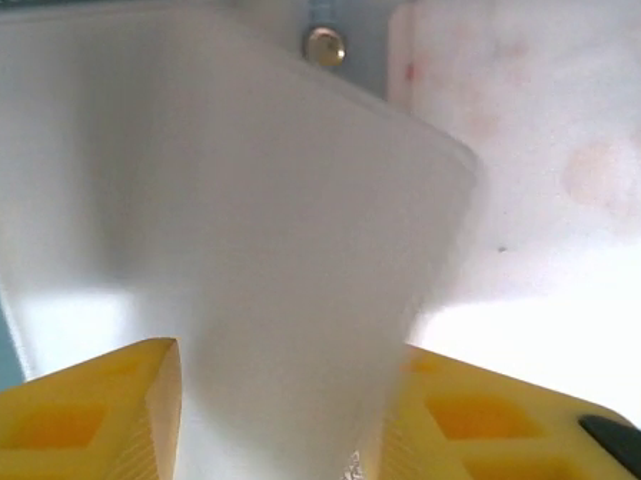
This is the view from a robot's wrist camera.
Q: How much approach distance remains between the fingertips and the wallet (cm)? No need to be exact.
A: About 2 centimetres
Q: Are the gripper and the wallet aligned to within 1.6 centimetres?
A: No
